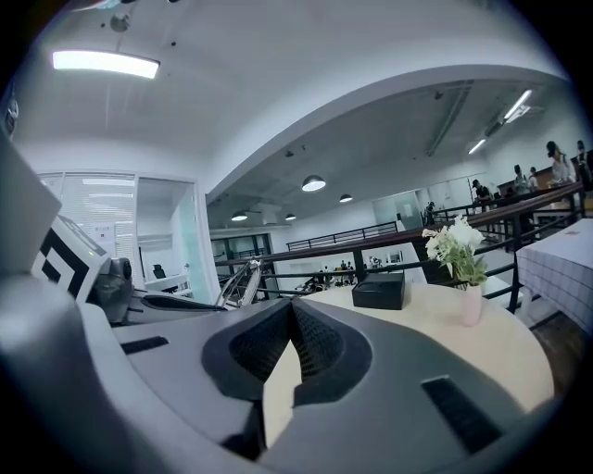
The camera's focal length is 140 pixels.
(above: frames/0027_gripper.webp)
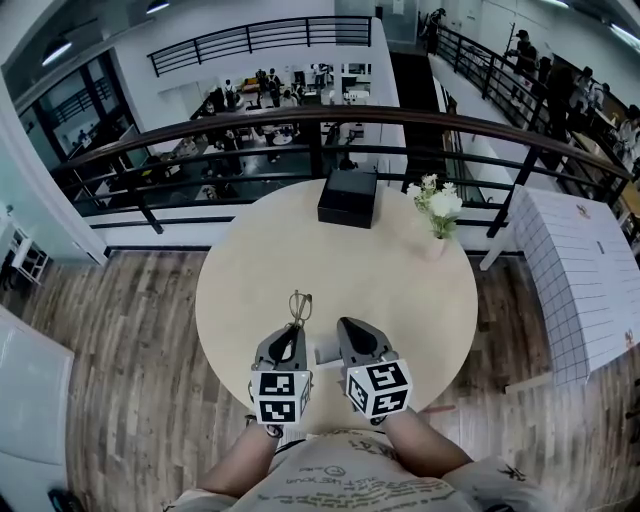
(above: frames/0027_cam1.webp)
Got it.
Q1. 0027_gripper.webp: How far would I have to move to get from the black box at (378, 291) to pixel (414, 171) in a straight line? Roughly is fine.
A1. Approximately 19ft

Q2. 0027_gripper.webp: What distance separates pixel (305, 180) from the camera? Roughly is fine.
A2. Approximately 9ft

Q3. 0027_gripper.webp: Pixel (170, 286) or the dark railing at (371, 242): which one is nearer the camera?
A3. The dark railing at (371, 242)

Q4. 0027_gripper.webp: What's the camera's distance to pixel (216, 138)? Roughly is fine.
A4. Approximately 6ft

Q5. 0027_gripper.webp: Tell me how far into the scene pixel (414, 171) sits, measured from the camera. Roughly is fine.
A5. Approximately 13ft

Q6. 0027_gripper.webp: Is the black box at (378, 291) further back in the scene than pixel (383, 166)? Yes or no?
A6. No

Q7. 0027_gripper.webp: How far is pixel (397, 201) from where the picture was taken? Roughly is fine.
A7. Approximately 16ft

